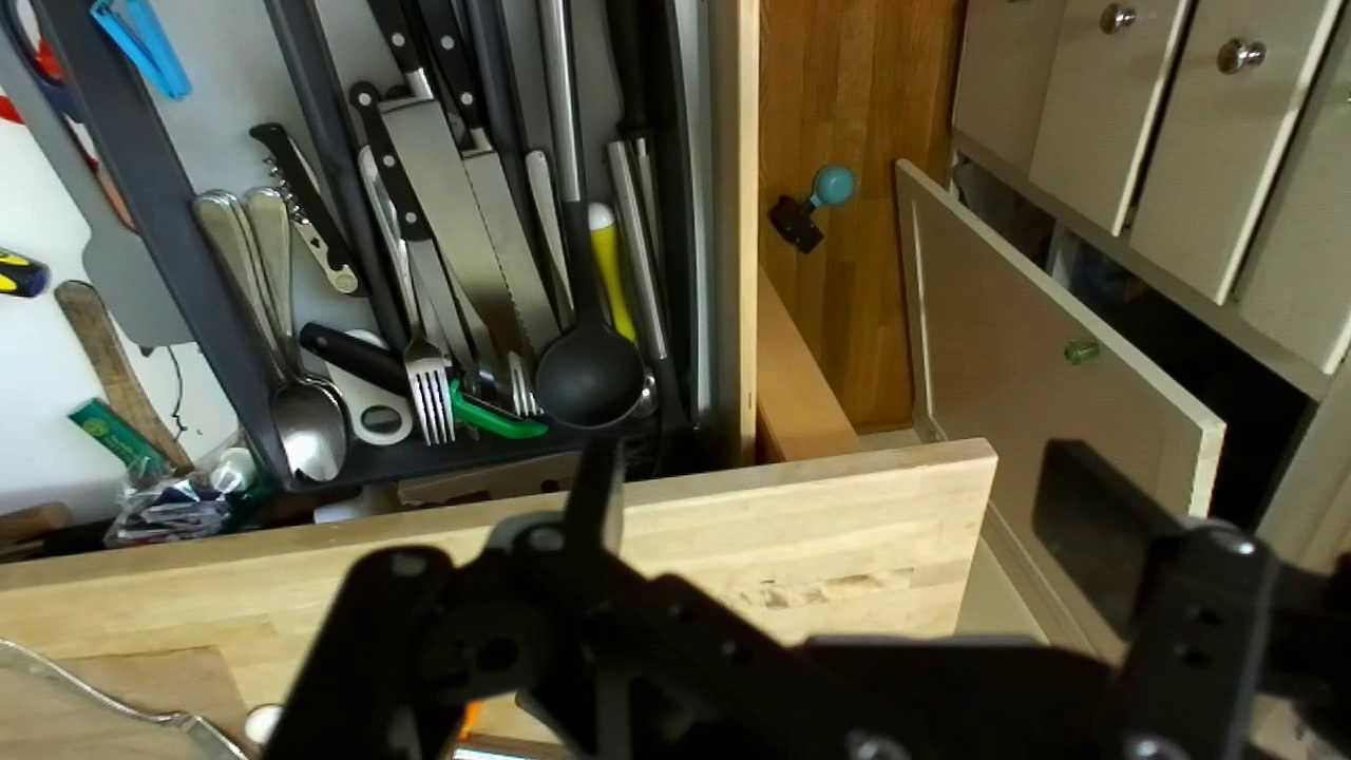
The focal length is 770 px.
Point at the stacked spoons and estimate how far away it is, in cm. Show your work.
Position in the image: (309, 426)
Edges: (235, 196), (338, 473)
Apparent size = √((338 − 235)² + (473 − 196)²) = 296 px
True size ≈ 21.7 cm
Distance = focal length × true size / apparent size = 770 × 21.7 / 296 = 56.4 cm
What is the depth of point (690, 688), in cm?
8.1
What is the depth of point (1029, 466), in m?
1.10
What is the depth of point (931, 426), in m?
1.55
